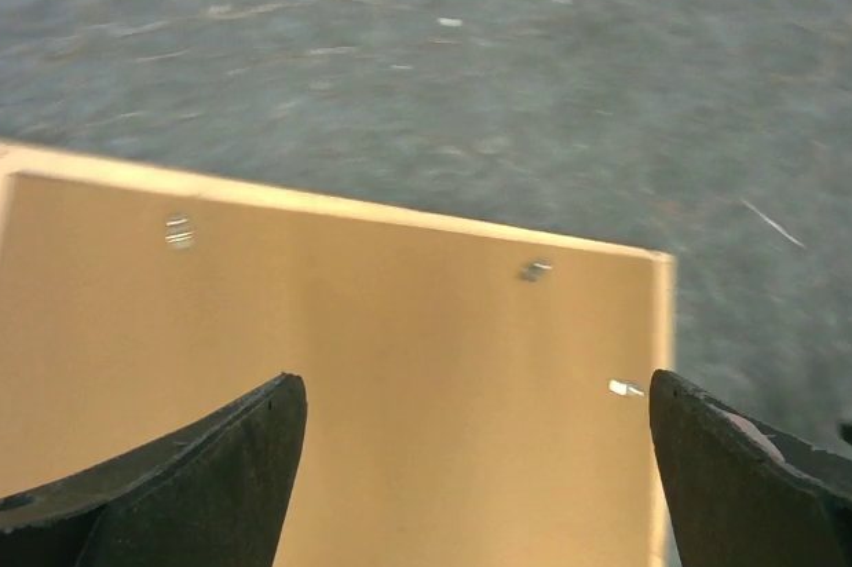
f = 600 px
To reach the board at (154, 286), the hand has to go left.
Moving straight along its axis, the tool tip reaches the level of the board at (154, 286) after 15.9 cm.
